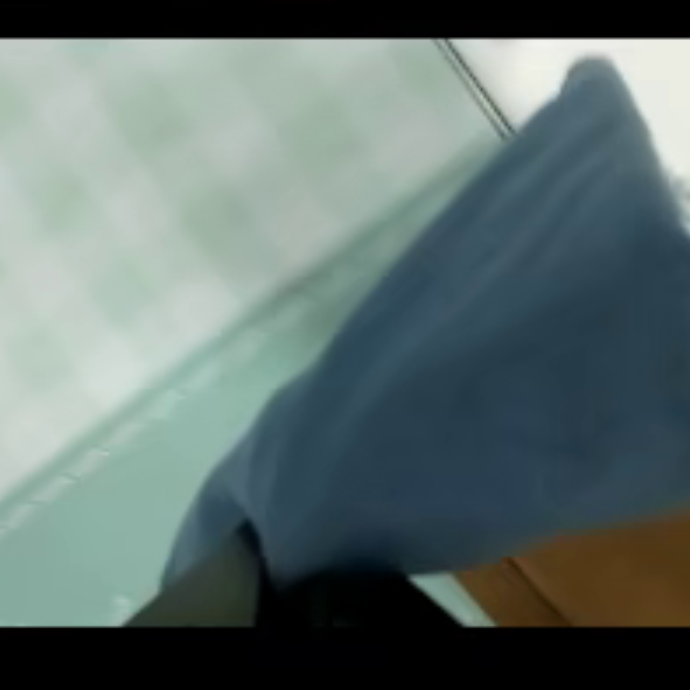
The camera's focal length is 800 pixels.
What's the depth of the spot at pixel x=82, y=534 in this frame in metres?
=> 0.567 m
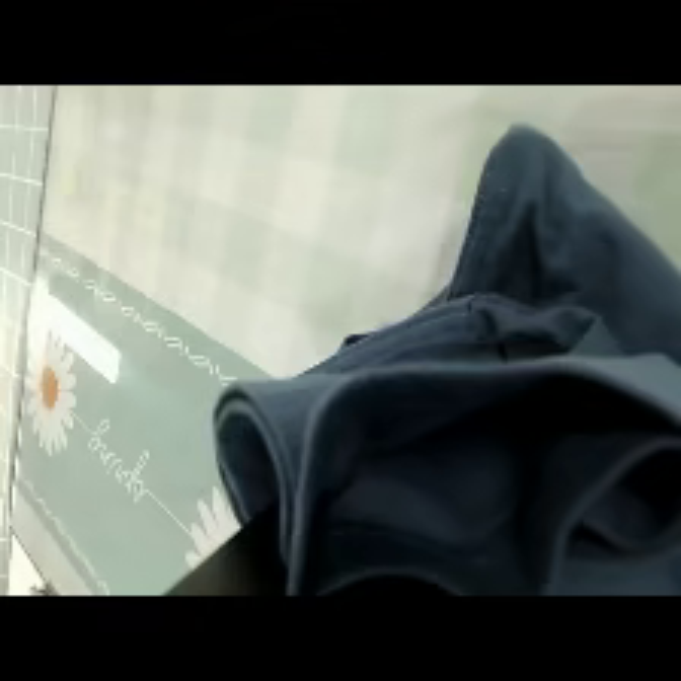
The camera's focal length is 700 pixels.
What's the depth of the spot at pixel x=433, y=147 in this frame in metres?
=> 0.303 m
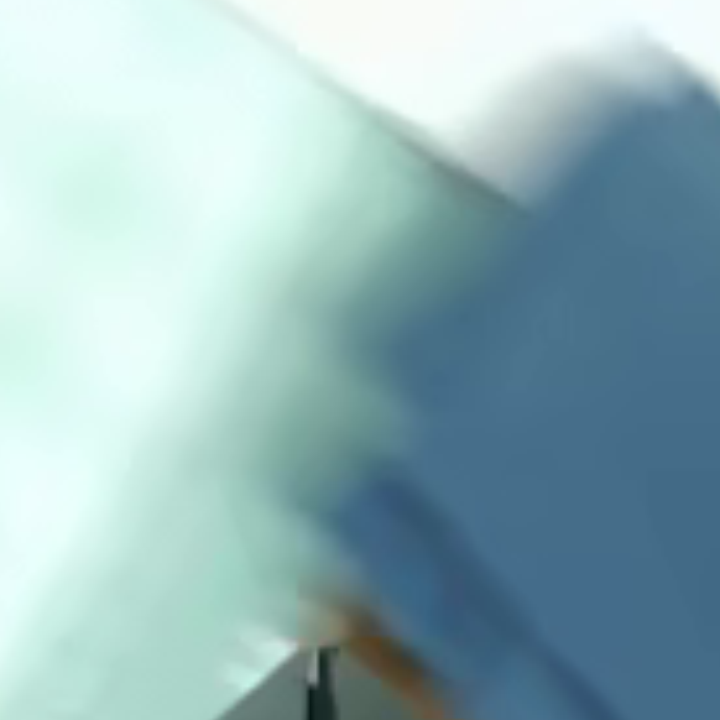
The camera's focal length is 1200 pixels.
What's the depth of the spot at pixel x=226, y=560 in this frame in metres?
=> 0.478 m
